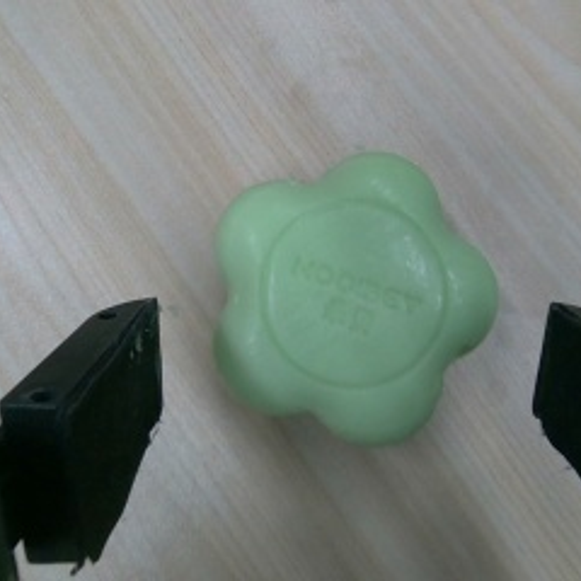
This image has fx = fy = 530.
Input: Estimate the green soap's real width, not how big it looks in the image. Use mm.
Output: 57 mm.
